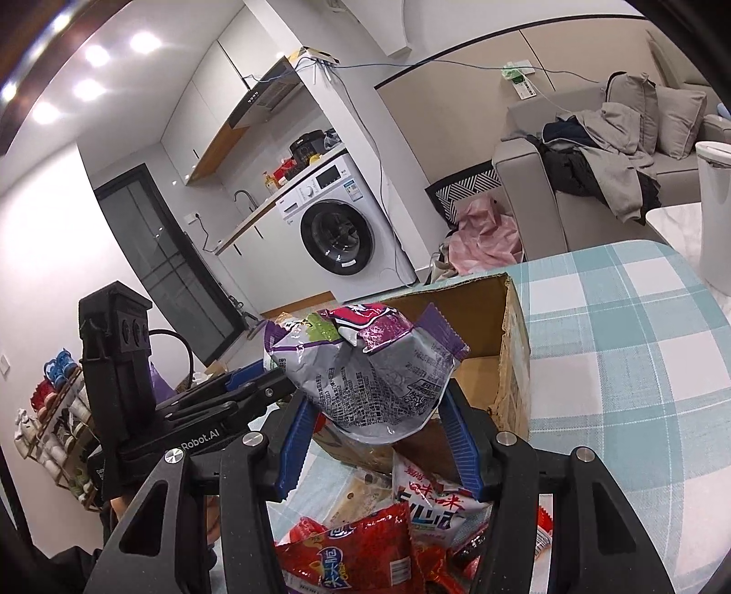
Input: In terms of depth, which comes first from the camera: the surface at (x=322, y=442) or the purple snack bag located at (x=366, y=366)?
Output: purple snack bag located at (x=366, y=366)
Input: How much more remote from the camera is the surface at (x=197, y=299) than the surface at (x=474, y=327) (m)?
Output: 2.31
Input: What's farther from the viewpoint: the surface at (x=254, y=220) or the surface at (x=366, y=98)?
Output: surface at (x=254, y=220)
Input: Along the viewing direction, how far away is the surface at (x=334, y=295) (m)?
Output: 2.29
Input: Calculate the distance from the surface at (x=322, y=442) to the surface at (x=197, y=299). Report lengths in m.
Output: 3.05
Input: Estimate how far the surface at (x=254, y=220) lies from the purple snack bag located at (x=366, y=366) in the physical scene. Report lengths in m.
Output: 2.60
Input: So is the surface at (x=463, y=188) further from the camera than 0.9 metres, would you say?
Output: yes
